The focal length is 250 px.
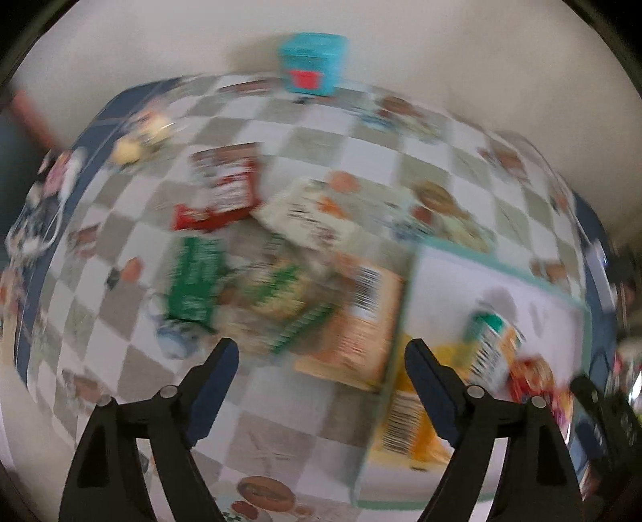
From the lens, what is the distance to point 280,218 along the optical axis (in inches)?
8.28

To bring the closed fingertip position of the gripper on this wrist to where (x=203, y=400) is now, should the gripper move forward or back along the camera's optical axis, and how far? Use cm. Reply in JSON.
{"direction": "back", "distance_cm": 5.9}

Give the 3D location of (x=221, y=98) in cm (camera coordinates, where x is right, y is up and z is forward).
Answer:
(-15.9, 28.6, 29.6)

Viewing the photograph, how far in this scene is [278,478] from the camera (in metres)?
0.156

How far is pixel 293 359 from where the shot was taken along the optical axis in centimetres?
18.9

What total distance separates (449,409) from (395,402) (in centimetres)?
9.6

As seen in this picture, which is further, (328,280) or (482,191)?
(482,191)

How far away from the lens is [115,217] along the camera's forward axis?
0.228 metres

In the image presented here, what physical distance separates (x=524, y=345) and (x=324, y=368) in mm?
219

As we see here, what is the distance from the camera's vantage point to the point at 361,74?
0.293m

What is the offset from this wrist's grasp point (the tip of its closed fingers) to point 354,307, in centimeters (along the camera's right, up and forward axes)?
(2.2, 1.5, 2.8)

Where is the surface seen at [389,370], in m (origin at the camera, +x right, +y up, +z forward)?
(0.049, -0.067, 0.164)

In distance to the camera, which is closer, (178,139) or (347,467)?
(347,467)

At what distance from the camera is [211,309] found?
17.9 centimetres

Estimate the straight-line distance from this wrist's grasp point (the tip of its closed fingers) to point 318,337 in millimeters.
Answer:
68

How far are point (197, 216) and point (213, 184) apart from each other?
52mm

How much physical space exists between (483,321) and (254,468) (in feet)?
0.756

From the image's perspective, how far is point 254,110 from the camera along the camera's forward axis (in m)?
0.282

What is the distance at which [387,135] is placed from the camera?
0.267 metres

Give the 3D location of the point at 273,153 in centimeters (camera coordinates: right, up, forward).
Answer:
(-5.3, 13.9, 25.3)

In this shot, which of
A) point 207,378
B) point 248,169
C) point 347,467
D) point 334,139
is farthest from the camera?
point 334,139

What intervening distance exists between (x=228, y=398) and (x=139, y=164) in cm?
32.6

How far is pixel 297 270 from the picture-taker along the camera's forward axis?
19.1 cm

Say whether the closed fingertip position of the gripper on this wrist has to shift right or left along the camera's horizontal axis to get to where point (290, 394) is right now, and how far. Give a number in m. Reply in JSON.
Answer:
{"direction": "left", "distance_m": 0.024}

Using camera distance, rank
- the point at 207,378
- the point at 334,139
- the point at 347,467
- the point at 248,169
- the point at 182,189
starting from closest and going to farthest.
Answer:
1. the point at 207,378
2. the point at 347,467
3. the point at 248,169
4. the point at 182,189
5. the point at 334,139

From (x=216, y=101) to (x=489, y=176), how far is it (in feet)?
1.382

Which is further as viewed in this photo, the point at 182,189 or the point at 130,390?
the point at 182,189
